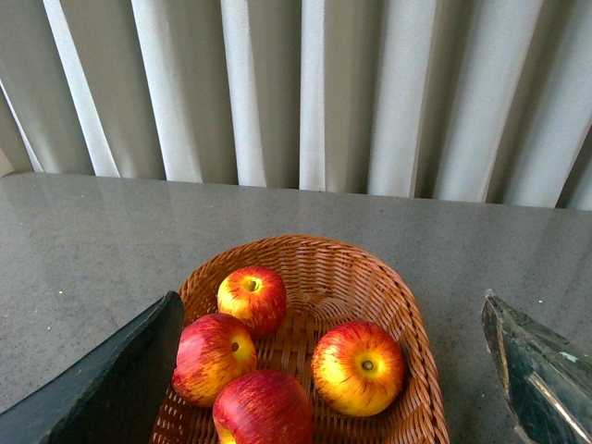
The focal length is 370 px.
fingertips to the wicker basket at (418,345) under 60 cm? Return JSON.
Answer: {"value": true}
